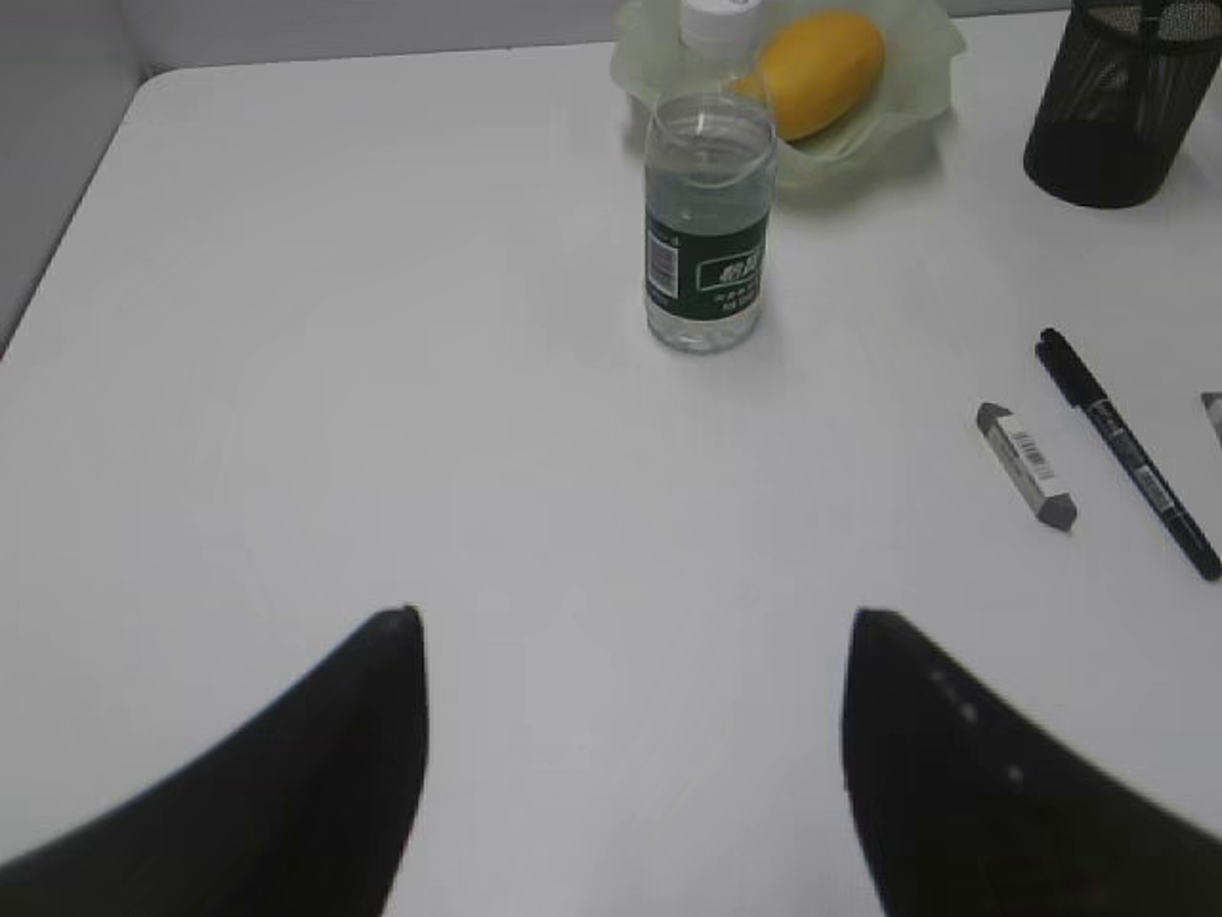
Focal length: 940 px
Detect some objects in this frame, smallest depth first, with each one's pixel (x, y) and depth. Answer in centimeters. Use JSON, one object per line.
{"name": "clear plastic water bottle", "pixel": [711, 151], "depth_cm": 39.4}
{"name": "black marker pen", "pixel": [1074, 379], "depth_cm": 44.6}
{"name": "black mesh pen holder", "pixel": [1125, 88], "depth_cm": 48.5}
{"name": "yellow mango", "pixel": [816, 67], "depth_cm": 54.7}
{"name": "pale green bowl", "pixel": [913, 88], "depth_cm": 56.1}

